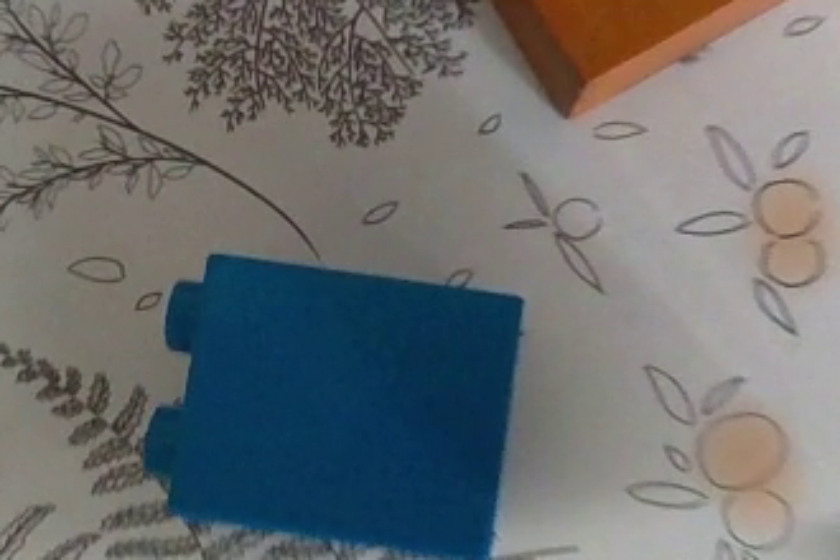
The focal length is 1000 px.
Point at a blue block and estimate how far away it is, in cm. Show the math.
Position in the image: (342, 413)
Edges: (186, 384), (506, 430)
Size in the image = √((506 − 186)² + (430 − 384)²) = 323 px
Real size ≈ 3.8 cm
Depth = focal length × real size / size in the image = 1000 × 3.8 / 323 = 11.8 cm
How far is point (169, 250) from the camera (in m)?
0.15
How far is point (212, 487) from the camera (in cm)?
11.6
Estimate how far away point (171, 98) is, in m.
0.15
